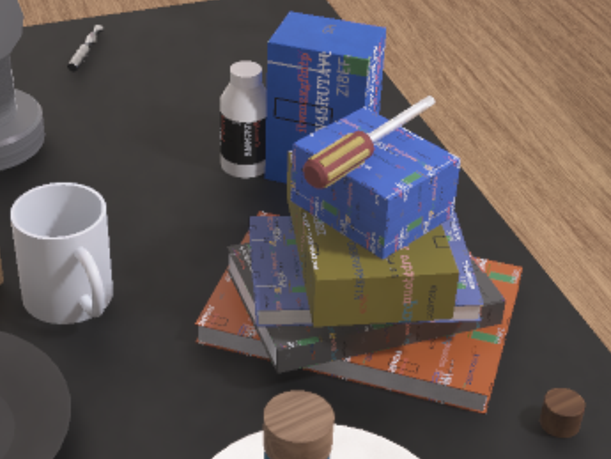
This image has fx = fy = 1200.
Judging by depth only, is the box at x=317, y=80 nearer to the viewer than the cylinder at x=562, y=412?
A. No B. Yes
A
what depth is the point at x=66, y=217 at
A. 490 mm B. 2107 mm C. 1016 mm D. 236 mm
C
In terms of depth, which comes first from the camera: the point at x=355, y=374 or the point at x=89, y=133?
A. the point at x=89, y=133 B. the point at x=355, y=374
B
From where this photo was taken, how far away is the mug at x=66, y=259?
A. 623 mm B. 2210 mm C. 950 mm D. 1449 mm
C
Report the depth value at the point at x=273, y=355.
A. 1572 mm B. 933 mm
B
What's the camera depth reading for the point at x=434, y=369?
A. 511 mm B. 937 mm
B
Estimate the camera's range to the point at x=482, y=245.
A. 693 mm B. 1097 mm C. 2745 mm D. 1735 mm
B
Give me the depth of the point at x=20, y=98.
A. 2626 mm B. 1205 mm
B
